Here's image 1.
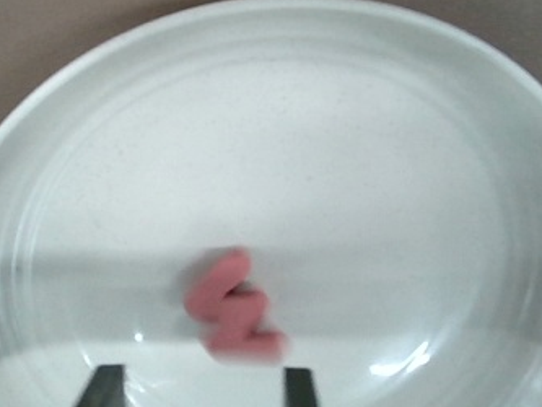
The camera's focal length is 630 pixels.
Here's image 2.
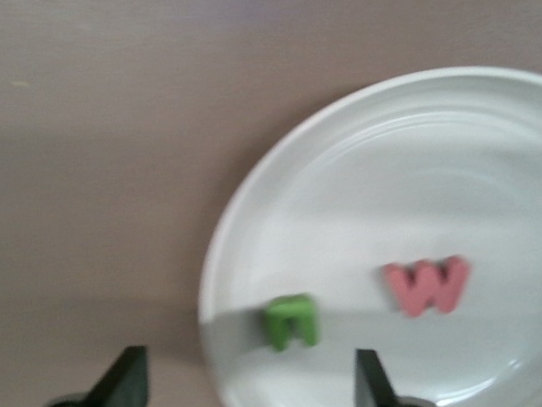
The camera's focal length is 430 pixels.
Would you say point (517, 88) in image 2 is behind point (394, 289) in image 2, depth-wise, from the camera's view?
No.
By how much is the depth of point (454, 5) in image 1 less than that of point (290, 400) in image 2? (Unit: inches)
1.1 inches.
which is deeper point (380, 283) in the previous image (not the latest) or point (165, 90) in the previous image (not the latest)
Point (380, 283) in the previous image (not the latest).
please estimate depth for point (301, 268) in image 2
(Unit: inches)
Roughly 7.5 inches.
